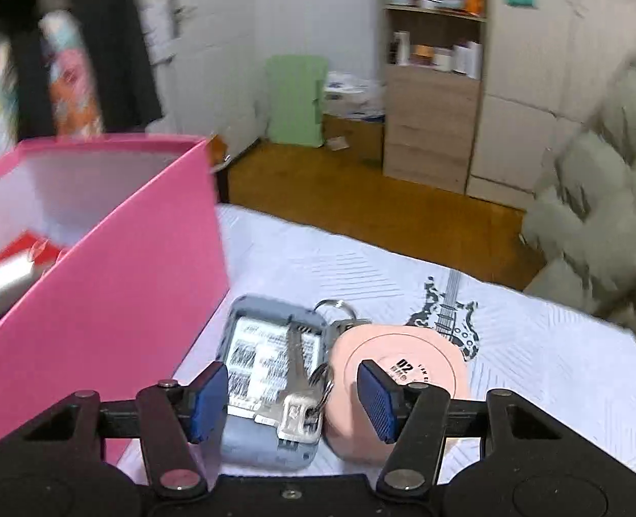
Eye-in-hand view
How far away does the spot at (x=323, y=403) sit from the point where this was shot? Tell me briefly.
0.17 meters from the camera.
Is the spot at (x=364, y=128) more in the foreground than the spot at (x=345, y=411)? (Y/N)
N.
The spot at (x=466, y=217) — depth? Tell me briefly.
1.69 meters or so.
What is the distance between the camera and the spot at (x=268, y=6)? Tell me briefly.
About 1.93 meters from the camera.
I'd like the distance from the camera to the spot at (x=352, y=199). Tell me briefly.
Roughly 1.81 meters.
